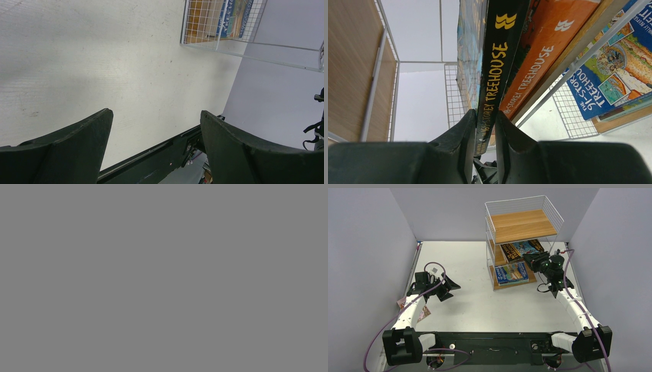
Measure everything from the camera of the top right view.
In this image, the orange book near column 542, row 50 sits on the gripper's right.
